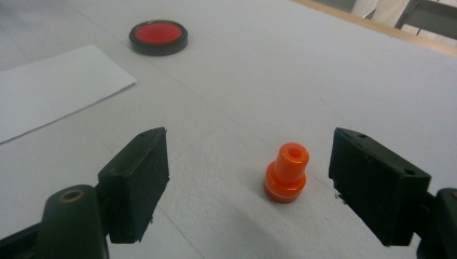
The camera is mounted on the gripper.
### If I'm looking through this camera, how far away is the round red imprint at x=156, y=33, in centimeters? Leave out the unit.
27.7

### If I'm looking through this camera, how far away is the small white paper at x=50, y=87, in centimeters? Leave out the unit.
21.8

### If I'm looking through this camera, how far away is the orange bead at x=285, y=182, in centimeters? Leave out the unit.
14.5

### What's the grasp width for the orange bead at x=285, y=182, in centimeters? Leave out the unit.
2.3

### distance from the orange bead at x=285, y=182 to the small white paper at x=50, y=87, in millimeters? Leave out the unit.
228

